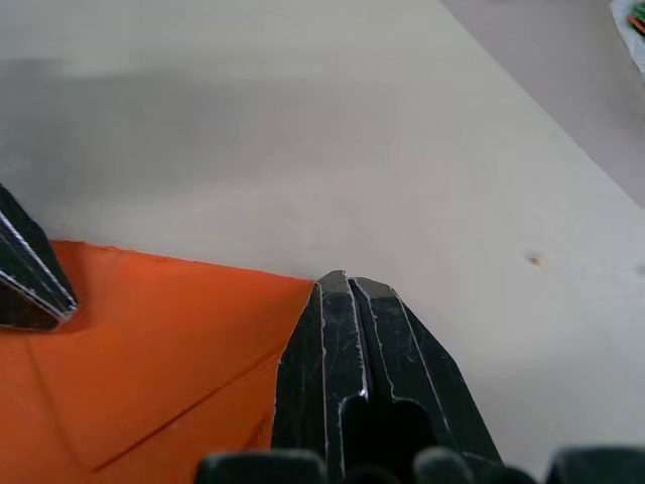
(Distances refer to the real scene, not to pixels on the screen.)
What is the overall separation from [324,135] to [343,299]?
3.71 inches

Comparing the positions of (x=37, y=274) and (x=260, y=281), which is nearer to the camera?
(x=37, y=274)

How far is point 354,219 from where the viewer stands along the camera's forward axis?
13.4 cm

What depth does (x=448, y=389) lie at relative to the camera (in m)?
0.061

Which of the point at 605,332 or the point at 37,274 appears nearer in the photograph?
the point at 37,274

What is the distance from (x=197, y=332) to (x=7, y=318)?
4.1 cm

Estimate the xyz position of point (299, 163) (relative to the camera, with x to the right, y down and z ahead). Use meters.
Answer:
(-0.009, -0.028, 0.143)

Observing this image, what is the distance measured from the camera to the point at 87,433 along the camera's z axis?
0.278ft

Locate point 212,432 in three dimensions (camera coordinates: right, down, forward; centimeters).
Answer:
(-2.5, 4.2, 8.8)

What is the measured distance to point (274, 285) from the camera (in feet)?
0.362

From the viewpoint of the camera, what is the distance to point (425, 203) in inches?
5.65

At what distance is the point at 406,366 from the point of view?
63 millimetres

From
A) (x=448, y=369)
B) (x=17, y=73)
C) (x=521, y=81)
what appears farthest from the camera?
(x=521, y=81)

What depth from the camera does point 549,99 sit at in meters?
0.199

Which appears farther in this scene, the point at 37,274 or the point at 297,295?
the point at 297,295

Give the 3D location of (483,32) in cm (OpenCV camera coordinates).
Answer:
(9.2, -12.1, 22.5)

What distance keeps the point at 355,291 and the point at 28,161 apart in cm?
11.3

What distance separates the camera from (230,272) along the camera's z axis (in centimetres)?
11.0

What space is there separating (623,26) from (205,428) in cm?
32.9

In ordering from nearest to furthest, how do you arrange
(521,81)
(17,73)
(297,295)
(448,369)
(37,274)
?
(448,369) → (37,274) → (297,295) → (17,73) → (521,81)

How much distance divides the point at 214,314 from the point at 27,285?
1.63 inches

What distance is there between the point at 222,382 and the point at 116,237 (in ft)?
0.178

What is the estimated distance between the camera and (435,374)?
0.207ft
